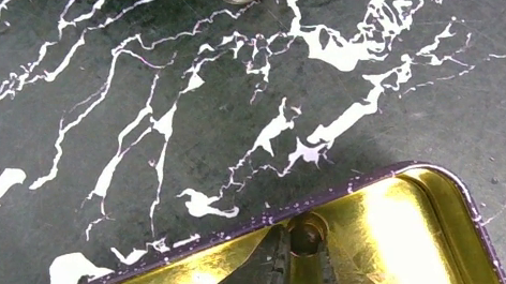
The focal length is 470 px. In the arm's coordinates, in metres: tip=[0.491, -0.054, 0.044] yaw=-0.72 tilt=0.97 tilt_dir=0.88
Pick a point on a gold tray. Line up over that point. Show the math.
Gold tray: pixel (399, 229)
Going straight down, the gripper lands at: (306, 238)
Error right in the picture ≈ 0.034 m
Error up in the picture ≈ 0.003 m
Picture right, in the arm's axes = (cos(yaw), sin(yaw)) = (cos(-0.72), sin(-0.72)) = (0.752, -0.659)
Picture up, in the arm's axes = (-sin(yaw), cos(yaw)) = (0.659, 0.752)
Move = error right × picture right + error up × picture up = 0.034 × (0.752, -0.659) + 0.003 × (0.659, 0.752) = (0.028, -0.020) m
New position = tip + move = (0.491, -0.054) + (0.028, -0.020) = (0.519, -0.074) m
Length of the move = √(0.028² + (-0.020)²) = 0.034 m
Already lined up (within 0.02 m)? 0.034 ≥ 0.02, so no
